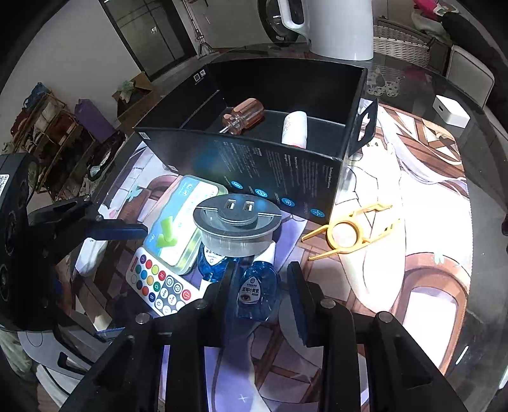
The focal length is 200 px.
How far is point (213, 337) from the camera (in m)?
0.07
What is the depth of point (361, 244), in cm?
12.6
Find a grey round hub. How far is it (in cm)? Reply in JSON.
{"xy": [237, 230], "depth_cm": 11.5}
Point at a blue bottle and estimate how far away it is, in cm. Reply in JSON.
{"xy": [254, 292], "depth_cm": 11.4}
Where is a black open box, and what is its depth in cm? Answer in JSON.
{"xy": [279, 155], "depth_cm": 8.8}
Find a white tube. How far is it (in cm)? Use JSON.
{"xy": [295, 128], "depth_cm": 15.5}
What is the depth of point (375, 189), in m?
0.14
